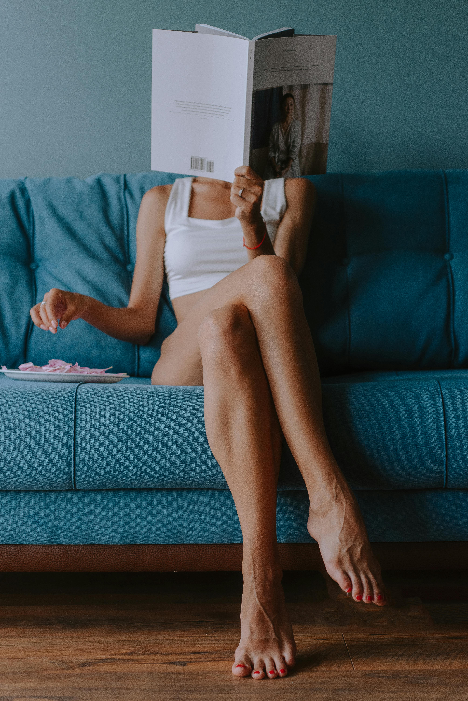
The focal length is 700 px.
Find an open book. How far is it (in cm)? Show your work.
Location: (241, 102)
Edge pixels: (151, 103), (331, 102)
Size in the image = √((331 − 151)² + (103 − 102)²) = 180 px
True size ≈ 37.0 cm
Depth = focal length × true size / size in the image = 700 × 37.0 / 180 = 143.9 cm
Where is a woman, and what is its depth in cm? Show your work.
Location: (241, 376)
Edge pixels: (188, 180), (293, 660)
Size in the image = √((293 − 188)² + (660 − 180)²) = 491 px
True size ≈ 89.6 cm
Depth = focal length × true size / size in the image = 700 × 89.6 / 491 = 127.7 cm
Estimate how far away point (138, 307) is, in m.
1.786
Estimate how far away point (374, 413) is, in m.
1.302
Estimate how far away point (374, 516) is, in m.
1.333
